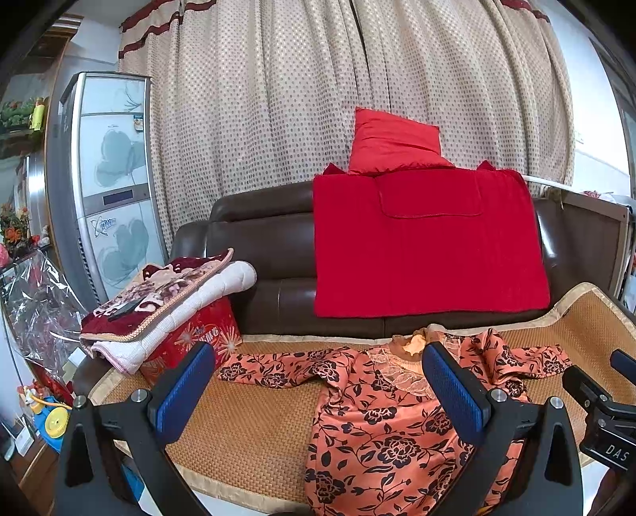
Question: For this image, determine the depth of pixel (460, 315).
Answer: 683 millimeters

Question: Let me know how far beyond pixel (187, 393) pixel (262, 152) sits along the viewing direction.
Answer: 934 millimeters

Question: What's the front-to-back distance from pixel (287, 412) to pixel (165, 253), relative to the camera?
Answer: 723 millimeters

